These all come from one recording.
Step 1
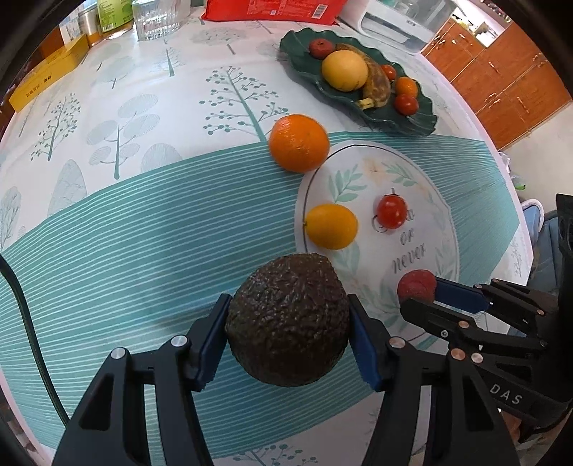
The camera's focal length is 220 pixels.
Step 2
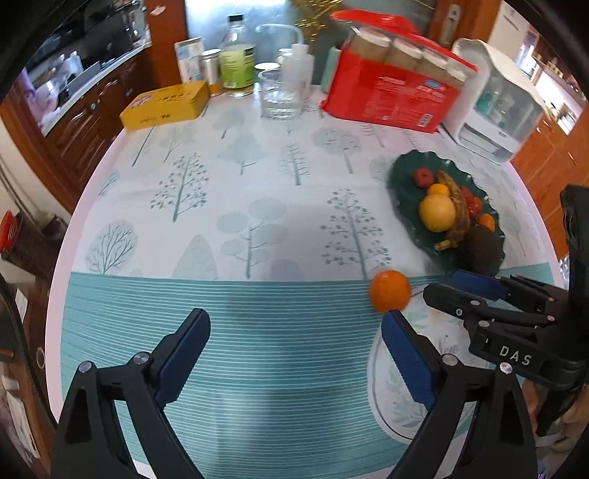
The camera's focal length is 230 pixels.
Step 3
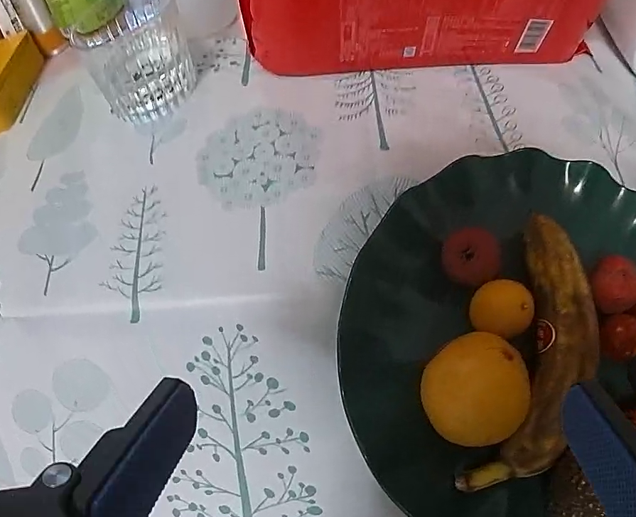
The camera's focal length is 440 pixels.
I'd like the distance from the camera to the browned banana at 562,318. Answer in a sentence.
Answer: The browned banana at 562,318 lies at roughly 189 mm from the camera.
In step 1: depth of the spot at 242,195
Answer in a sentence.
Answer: The estimated depth of the spot at 242,195 from the camera is 156 mm.
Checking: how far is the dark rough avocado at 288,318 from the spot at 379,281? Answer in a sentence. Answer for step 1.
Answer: In the real scene, the dark rough avocado at 288,318 and the spot at 379,281 are separated by 115 mm, point to point.
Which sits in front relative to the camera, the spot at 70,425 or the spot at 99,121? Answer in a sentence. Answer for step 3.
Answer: Between the spot at 70,425 and the spot at 99,121, the one more in the foreground is the spot at 70,425.
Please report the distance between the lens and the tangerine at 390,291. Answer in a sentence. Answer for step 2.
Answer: The camera sees the tangerine at 390,291 at a depth of 202 mm.
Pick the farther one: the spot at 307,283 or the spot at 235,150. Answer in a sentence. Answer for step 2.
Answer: Between the spot at 307,283 and the spot at 235,150, the one lying at greater depth is the spot at 235,150.
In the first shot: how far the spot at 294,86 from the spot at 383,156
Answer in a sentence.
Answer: From the spot at 294,86 to the spot at 383,156 it is 125 mm.
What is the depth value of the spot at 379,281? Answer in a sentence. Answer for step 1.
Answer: The camera is separated from the spot at 379,281 by 166 mm.
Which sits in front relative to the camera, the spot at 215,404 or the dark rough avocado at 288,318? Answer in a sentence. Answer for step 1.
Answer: Of the spot at 215,404 and the dark rough avocado at 288,318, the camera is closer to the dark rough avocado at 288,318.
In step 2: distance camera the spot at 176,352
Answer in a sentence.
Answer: The estimated depth of the spot at 176,352 from the camera is 76 mm.
